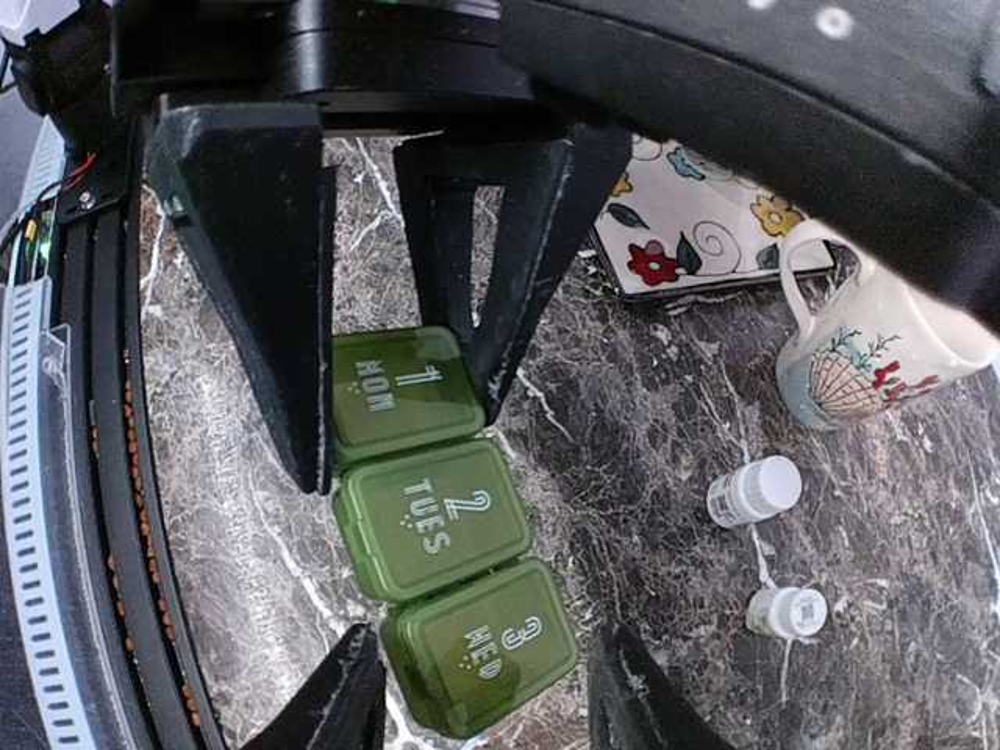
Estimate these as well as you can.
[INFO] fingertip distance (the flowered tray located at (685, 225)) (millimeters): 351
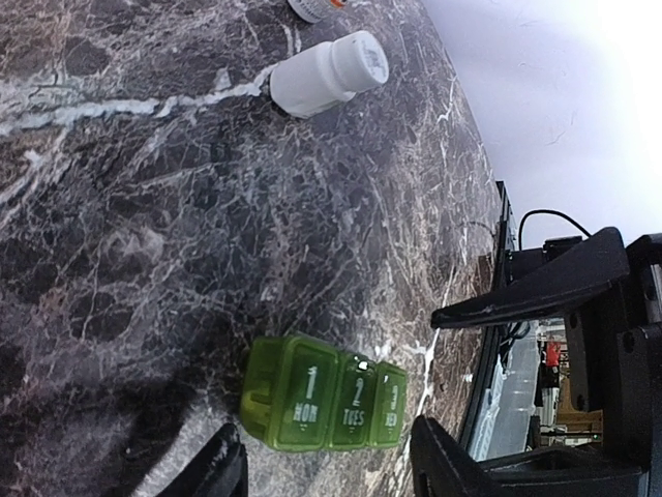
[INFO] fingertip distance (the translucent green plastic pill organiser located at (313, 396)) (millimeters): 25
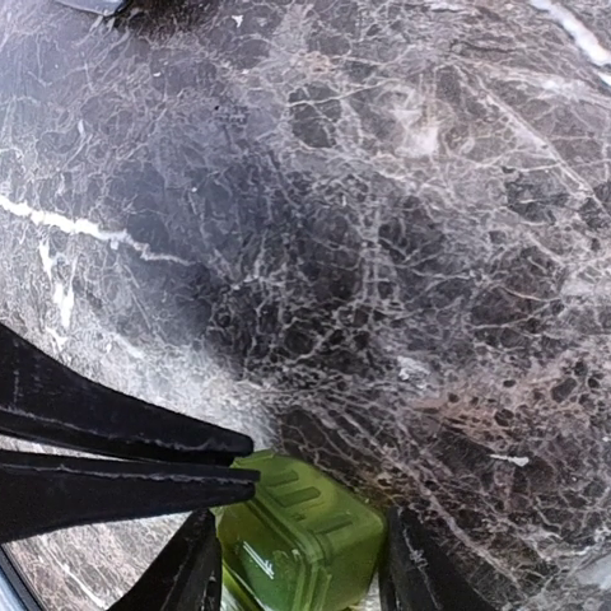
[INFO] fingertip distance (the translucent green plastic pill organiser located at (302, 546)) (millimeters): 25
